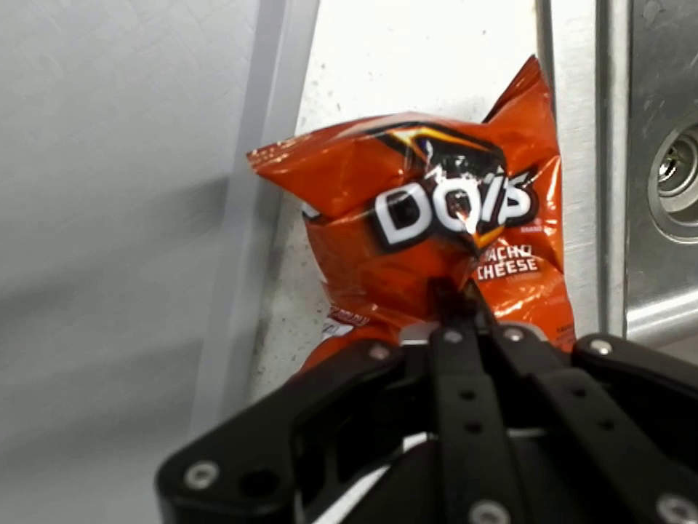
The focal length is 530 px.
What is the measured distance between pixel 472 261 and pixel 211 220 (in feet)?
0.39

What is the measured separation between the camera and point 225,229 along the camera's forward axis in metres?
0.22

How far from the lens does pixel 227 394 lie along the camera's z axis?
24.2 centimetres

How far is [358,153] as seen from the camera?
5.58 inches

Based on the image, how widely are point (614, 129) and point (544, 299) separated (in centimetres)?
13.9

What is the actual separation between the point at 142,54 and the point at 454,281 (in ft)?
0.46

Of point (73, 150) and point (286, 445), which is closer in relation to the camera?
point (286, 445)

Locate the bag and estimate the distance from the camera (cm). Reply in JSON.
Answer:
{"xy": [352, 250], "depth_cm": 14.9}

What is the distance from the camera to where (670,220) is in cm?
45.9

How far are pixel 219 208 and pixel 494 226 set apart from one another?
120 mm

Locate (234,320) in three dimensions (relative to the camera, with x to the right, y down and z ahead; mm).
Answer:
(-49, 25, 228)

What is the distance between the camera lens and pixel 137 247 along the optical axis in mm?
218

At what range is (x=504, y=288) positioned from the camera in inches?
6.12

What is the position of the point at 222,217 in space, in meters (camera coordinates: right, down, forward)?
(-0.053, -0.019, 0.222)

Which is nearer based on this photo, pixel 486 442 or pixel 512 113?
pixel 486 442

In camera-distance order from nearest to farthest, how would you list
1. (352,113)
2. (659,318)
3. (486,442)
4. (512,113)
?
(486,442), (512,113), (352,113), (659,318)

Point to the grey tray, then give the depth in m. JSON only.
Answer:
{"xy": [69, 131], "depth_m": 0.198}

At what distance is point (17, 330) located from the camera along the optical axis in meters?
0.22

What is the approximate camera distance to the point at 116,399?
24.0cm
